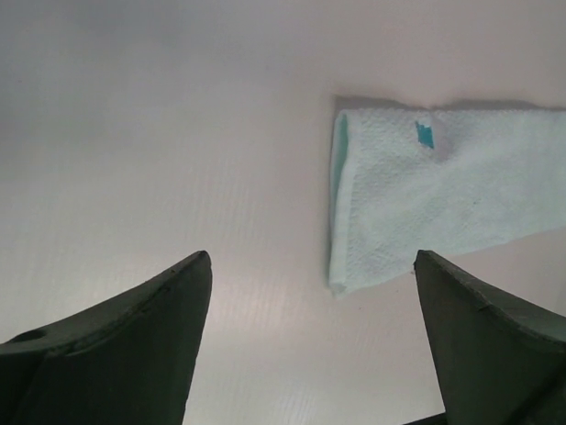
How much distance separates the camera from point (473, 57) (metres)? 0.282m
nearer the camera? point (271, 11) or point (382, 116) point (271, 11)
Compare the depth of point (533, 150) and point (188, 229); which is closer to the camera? point (188, 229)
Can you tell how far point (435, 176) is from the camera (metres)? 0.283m
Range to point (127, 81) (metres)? 0.185m
